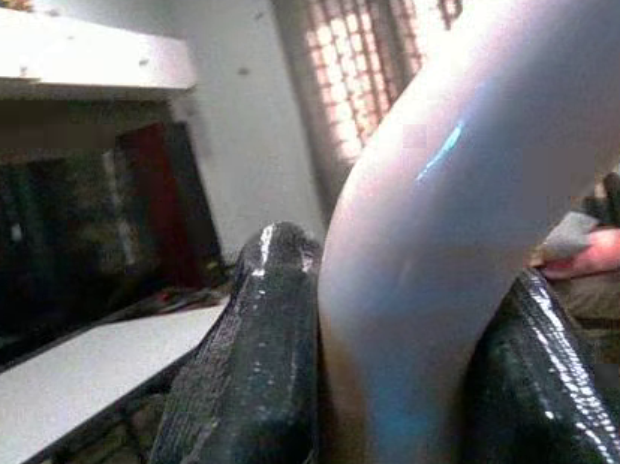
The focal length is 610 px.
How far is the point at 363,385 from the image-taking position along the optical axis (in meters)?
0.068

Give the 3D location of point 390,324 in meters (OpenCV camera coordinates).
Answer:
(0.008, 0.010, 0.064)

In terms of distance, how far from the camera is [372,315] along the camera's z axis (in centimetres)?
6.5

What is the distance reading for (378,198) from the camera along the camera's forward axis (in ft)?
0.209

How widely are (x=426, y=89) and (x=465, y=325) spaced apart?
0.084 feet

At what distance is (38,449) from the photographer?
37.26 inches

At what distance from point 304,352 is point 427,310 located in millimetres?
14

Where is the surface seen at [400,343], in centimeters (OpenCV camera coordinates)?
(1.0, 1.2, 6.5)

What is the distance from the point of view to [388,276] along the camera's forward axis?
0.207 feet

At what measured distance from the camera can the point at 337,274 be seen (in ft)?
0.224

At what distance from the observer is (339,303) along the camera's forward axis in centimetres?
6.8

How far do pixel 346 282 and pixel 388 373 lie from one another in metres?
0.011

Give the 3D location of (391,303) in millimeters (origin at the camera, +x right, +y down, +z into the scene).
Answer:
(9, 7, 64)

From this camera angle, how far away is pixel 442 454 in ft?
0.237

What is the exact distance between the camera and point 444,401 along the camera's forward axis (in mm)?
69
